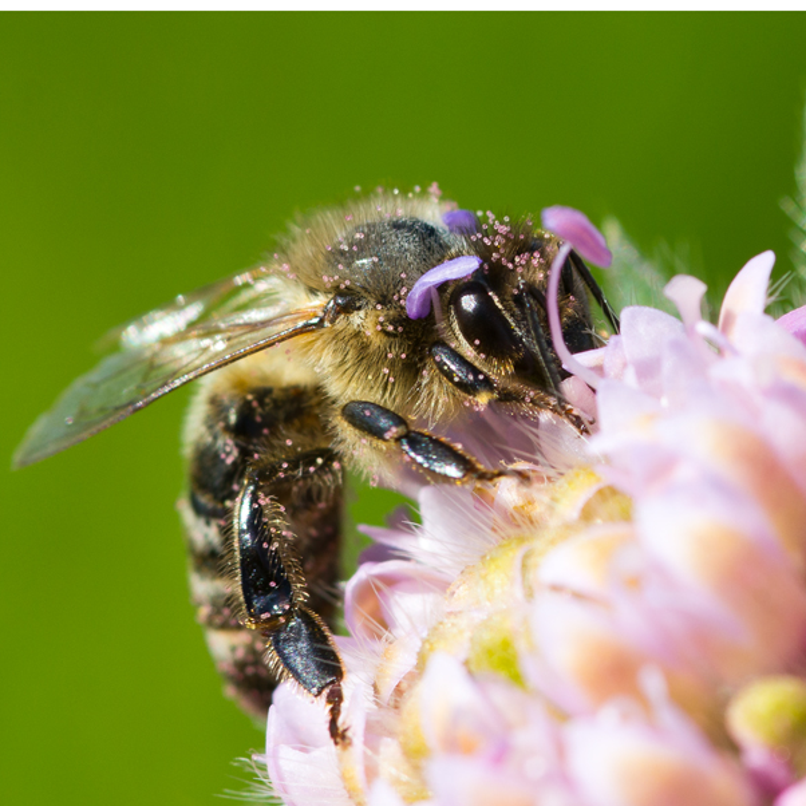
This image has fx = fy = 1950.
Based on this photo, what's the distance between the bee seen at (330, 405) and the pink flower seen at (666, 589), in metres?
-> 0.014 m.
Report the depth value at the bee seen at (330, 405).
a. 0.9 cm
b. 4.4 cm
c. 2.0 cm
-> b
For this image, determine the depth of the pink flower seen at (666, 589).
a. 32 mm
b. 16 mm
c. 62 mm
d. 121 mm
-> a
